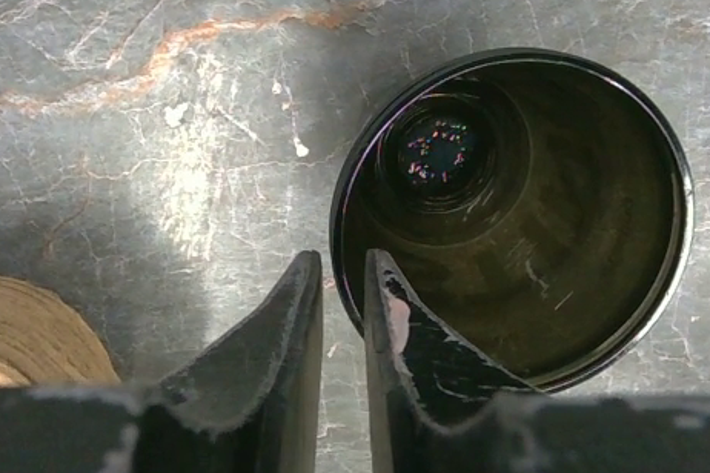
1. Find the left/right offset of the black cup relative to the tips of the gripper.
right 53 millimetres
